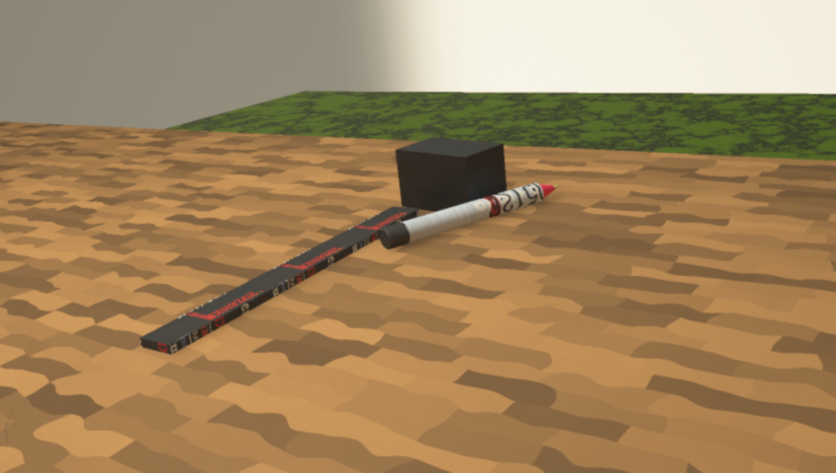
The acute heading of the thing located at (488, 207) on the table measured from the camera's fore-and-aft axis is 59°.
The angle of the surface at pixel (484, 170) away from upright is 0°.
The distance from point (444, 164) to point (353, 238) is 3 in.
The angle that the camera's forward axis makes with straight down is 72°.
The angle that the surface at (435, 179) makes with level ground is 90°.
